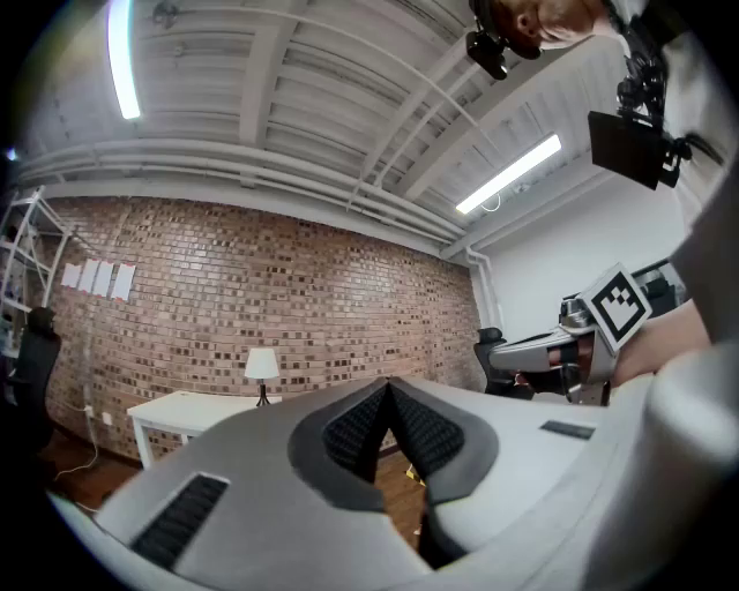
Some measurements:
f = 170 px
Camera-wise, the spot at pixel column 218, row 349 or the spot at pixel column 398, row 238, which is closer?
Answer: The spot at pixel column 218, row 349
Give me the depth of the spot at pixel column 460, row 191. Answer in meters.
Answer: 1.92 m
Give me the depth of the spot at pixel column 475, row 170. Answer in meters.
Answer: 1.60 m
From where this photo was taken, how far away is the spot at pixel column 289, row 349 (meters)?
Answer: 1.20 m
